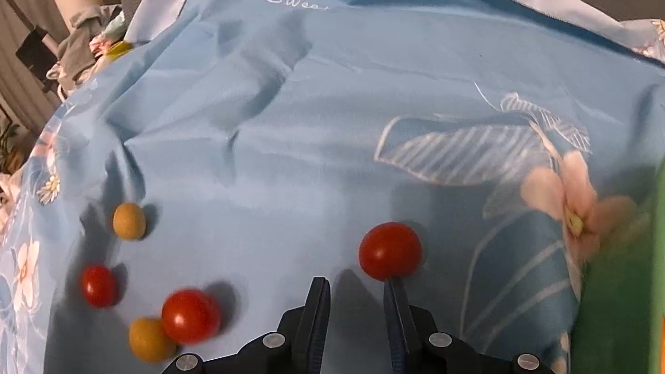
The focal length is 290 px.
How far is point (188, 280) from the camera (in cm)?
14.6
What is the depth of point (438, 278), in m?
0.133
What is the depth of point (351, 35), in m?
0.257
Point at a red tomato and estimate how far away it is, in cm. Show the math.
Position in the image: (391, 249)
Edge pixels: (358, 257), (420, 243)
Apparent size = √((420 − 358)² + (257 − 243)²) = 64 px
Real size ≈ 2.8 cm
Distance from the camera = focal length × real size ÷ apparent size = 290 × 2.8 ÷ 64 = 12.7 cm
